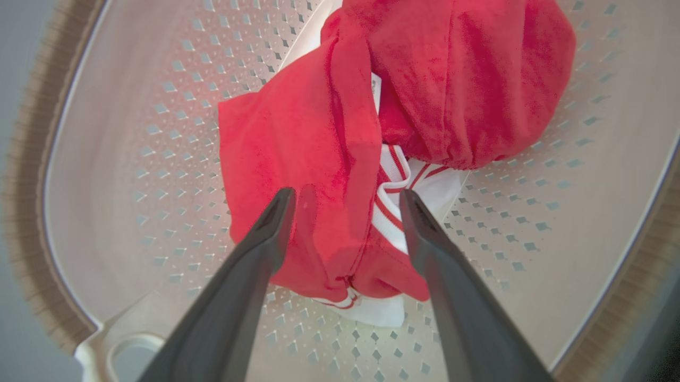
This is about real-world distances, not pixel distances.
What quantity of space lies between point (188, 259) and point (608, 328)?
206mm

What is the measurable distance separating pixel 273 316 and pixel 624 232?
18.7 cm

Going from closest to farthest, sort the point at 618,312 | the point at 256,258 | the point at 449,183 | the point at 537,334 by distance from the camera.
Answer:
the point at 256,258
the point at 618,312
the point at 537,334
the point at 449,183

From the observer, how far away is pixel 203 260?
5.93 inches

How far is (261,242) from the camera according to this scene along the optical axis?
0.077m

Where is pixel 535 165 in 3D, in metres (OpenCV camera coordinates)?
(0.143, -0.013, 0.185)

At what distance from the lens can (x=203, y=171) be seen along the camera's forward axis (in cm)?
16.5

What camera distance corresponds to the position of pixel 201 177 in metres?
0.164

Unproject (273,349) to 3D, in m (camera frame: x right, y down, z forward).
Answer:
(-0.035, 0.089, 0.135)

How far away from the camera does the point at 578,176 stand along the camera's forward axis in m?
0.148

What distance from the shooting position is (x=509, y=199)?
195 millimetres

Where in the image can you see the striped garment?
(298, 138)

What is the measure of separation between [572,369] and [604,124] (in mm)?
133

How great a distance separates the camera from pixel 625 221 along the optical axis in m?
0.114

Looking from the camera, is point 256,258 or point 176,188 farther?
point 176,188

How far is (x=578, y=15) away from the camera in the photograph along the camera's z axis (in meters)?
0.157

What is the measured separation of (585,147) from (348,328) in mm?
189

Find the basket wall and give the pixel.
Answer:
(133, 158)

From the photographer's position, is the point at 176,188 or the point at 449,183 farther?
the point at 449,183
